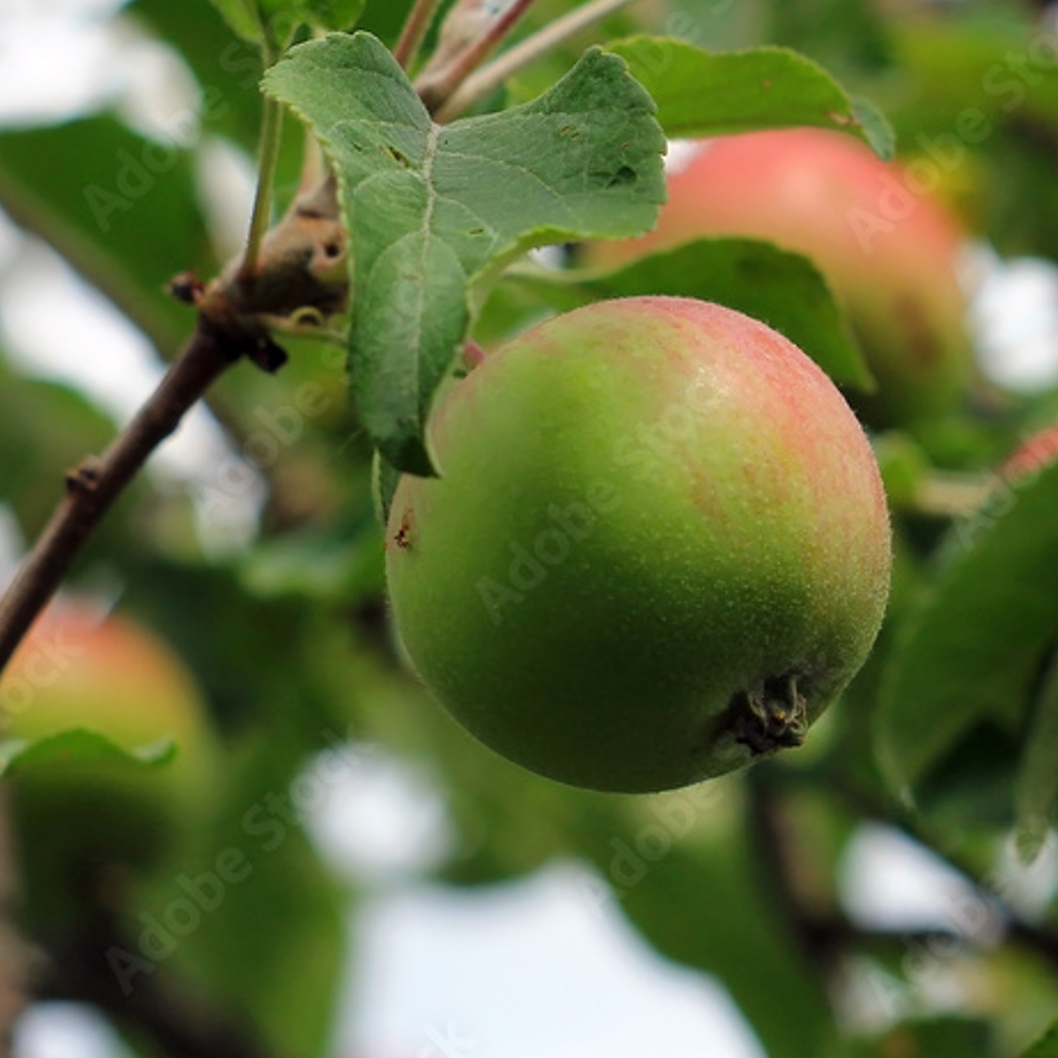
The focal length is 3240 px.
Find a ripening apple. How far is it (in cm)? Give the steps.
Pixel: (639, 545)
Opposite edges: (432, 691), (845, 407)
Span in the image = sqrt((845 - 432)^2 + (691 - 407)^2) = 501 px
Real span: about 5.4 cm
Depth = focal length * real span / span in the image = 3240 * 5.4 / 501 = 34.9 cm
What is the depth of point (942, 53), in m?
0.566
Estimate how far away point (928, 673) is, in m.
0.446
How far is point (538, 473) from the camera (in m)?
0.344
